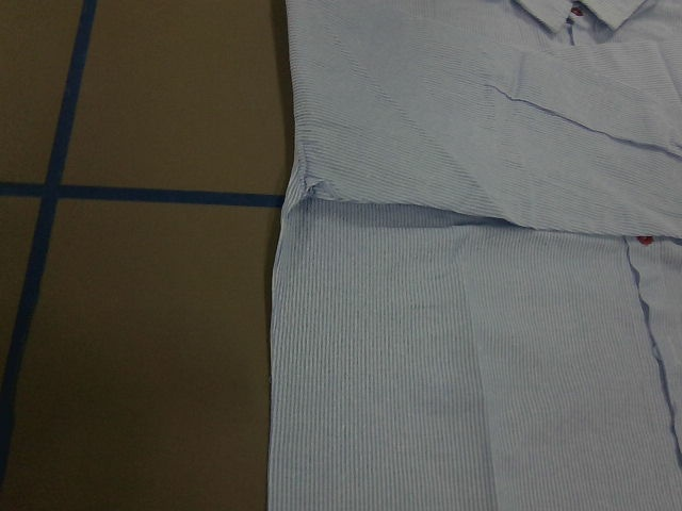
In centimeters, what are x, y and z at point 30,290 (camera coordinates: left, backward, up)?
(18.3, -29.0, -1.9)

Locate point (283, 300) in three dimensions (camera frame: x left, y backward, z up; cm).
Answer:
(3.6, -30.8, -2.6)

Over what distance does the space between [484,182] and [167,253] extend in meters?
0.229

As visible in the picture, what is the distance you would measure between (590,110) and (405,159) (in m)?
0.180

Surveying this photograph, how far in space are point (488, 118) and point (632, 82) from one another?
15.8 cm

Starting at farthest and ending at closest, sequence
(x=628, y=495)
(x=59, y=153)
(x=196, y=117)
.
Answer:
(x=196, y=117) > (x=59, y=153) > (x=628, y=495)

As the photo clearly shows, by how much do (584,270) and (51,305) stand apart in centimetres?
35.1

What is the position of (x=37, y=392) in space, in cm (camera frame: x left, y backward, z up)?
(16.7, -27.2, -7.4)

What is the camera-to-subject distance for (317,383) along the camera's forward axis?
297 mm

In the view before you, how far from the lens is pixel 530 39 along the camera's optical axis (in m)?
0.446

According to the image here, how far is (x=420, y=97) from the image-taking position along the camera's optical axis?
0.398 meters

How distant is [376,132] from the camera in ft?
1.221

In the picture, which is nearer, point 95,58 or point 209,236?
point 209,236

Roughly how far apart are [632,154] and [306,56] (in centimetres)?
27.7

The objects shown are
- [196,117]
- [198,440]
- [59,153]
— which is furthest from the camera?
[196,117]

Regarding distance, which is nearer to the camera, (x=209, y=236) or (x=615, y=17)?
(x=209, y=236)

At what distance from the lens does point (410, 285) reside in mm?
327

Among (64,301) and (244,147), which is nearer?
(64,301)

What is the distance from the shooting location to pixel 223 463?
0.902 feet

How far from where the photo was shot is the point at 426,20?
43.2 centimetres

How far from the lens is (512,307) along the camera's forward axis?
333 millimetres

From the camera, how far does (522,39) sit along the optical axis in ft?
1.459

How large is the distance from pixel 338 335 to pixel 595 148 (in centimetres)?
26.7
